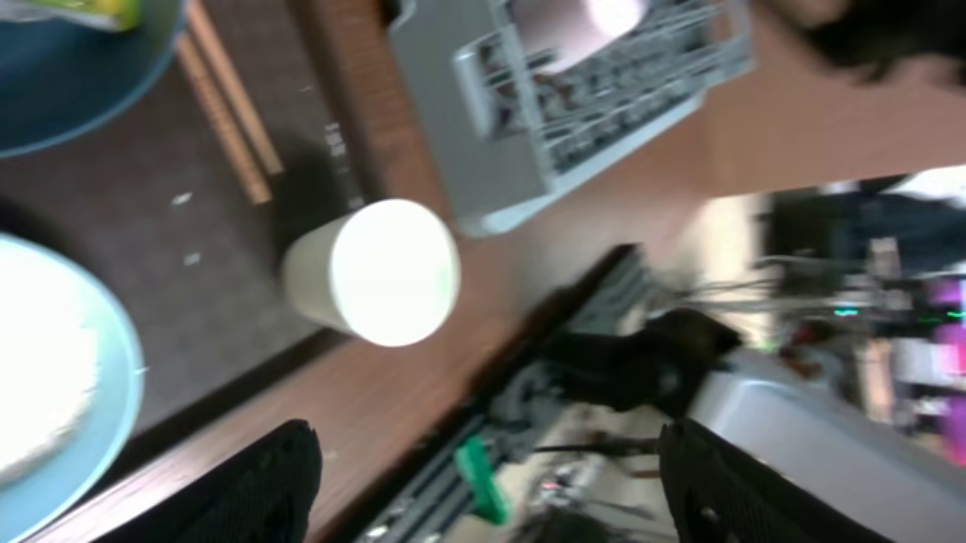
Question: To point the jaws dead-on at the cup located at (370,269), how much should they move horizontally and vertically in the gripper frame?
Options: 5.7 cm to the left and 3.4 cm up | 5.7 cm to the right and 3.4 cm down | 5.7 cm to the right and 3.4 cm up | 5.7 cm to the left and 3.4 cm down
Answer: 5.7 cm to the left and 3.4 cm down

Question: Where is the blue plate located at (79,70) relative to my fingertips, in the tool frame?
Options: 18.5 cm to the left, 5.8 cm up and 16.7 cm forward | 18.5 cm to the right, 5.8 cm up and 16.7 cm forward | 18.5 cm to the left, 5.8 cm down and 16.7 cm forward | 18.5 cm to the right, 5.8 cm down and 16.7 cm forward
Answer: 18.5 cm to the left, 5.8 cm up and 16.7 cm forward

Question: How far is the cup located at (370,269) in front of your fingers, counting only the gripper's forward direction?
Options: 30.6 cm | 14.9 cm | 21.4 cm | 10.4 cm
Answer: 14.9 cm

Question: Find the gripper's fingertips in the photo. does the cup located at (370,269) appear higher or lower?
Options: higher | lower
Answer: higher

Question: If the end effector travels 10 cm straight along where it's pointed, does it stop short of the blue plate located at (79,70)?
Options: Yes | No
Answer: Yes

